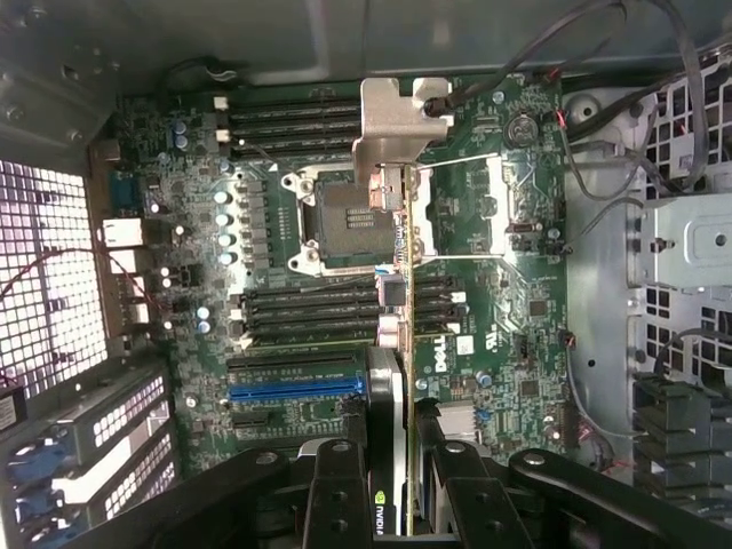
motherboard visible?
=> Yep
